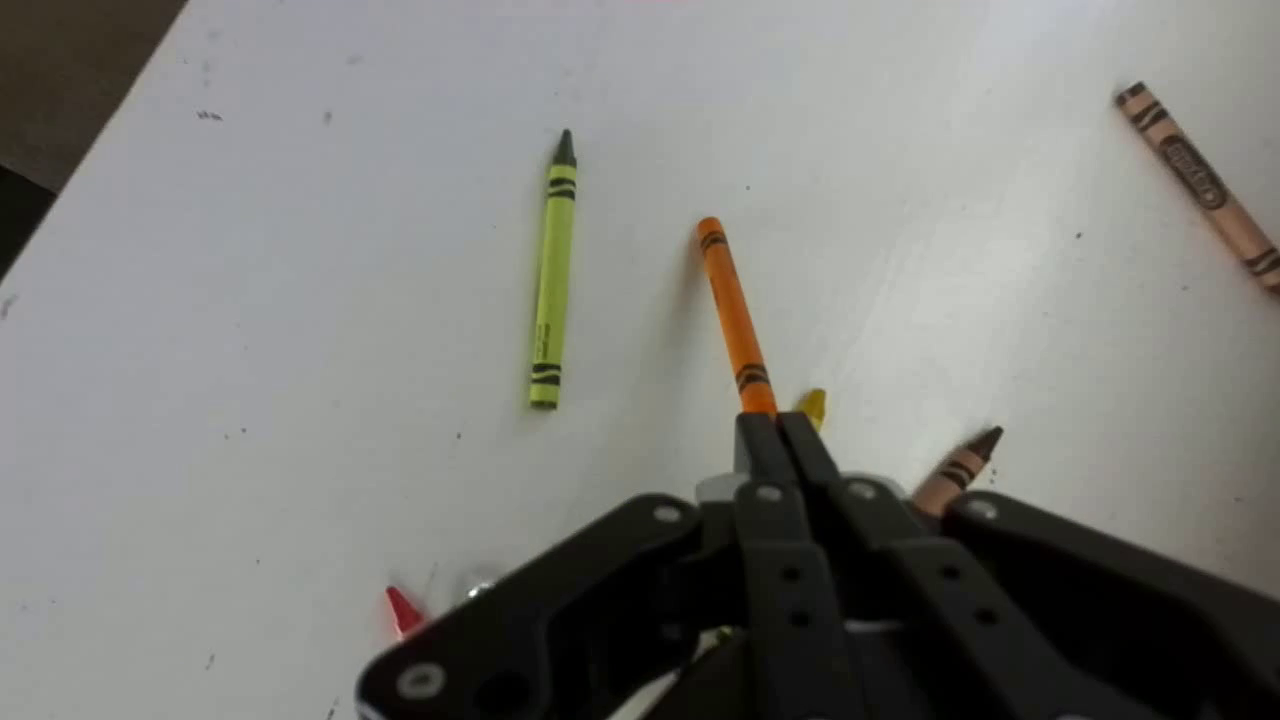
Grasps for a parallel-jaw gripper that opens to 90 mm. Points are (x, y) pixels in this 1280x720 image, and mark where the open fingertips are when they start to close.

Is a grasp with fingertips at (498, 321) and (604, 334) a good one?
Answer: Yes

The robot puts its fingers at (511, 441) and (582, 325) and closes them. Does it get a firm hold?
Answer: No

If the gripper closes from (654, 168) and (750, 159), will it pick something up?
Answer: No

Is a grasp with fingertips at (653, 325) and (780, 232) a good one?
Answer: Yes

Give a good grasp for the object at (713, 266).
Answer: [[667, 271], [765, 262]]

